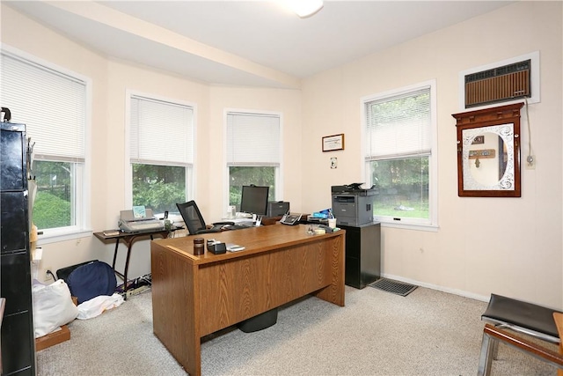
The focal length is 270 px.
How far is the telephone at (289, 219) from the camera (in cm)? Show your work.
Edges: (279, 222), (302, 214)
True span parallel to the image plane: about 27.7 cm
Apparent span = sqrt((302 - 279)^2 + (222 - 214)^2) = 24 px
Distance from the camera = focal length * true span / apparent span = 270 * 27.7 / 24 = 311.6 cm
